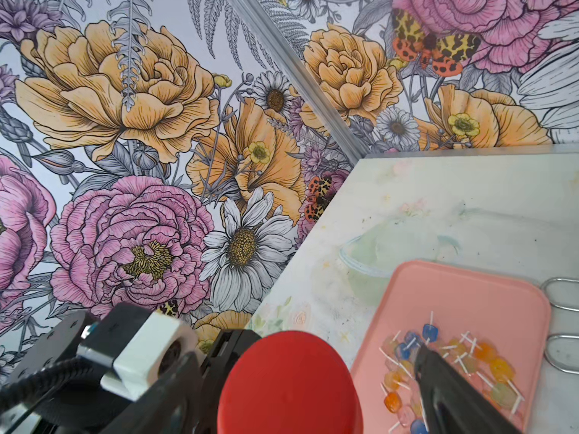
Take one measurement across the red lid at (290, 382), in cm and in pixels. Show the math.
Actual span ≈ 4.5 cm
Endpoints: (225, 382), (352, 382)
Apparent span = 352 − 225 = 127 px
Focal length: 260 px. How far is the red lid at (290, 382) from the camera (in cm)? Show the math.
Depth = focal length × actual span / apparent span = 260 × 4.5 / 127 = 9.2 cm
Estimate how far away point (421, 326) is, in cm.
39.9
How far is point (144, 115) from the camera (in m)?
0.569
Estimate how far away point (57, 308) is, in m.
0.546
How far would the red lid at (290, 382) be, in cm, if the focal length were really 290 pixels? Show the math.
Depth = focal length × actual span / apparent span = 290 × 4.5 / 127 = 10.3 cm
